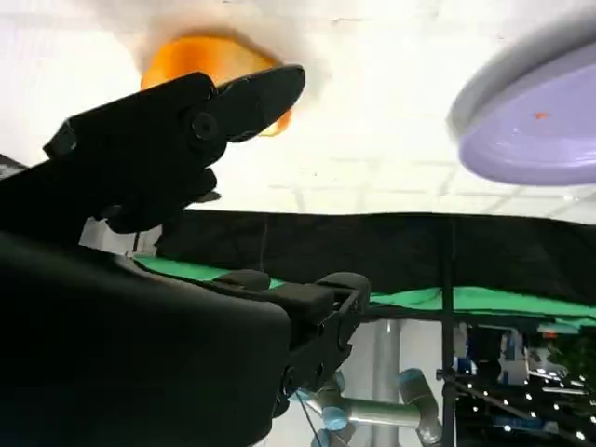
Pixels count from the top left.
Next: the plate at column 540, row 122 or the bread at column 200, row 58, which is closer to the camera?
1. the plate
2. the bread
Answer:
2.
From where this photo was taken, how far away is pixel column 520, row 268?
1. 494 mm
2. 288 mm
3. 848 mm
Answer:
3.
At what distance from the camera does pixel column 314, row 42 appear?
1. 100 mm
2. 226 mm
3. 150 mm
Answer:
2.
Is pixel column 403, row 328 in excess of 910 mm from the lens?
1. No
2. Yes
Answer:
2.
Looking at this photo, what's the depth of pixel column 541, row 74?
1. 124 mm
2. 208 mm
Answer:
2.
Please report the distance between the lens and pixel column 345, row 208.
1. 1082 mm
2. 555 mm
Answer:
2.
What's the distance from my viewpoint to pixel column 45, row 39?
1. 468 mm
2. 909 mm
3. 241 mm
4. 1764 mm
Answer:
3.
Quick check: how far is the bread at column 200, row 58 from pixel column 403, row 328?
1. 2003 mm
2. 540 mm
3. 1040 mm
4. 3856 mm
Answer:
1.
